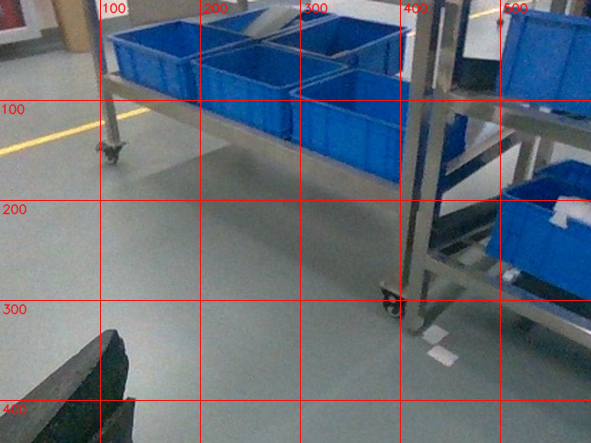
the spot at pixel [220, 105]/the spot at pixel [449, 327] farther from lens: the spot at pixel [220, 105]
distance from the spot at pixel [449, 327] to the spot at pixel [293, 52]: 3 ft
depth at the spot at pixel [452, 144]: 5 ft
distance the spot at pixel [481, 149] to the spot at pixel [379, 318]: 2 ft
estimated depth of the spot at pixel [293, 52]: 7 ft
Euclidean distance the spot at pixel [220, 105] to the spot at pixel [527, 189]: 3 ft
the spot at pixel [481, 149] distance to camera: 6 ft
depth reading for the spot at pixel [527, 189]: 5 ft
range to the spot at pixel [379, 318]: 5 ft
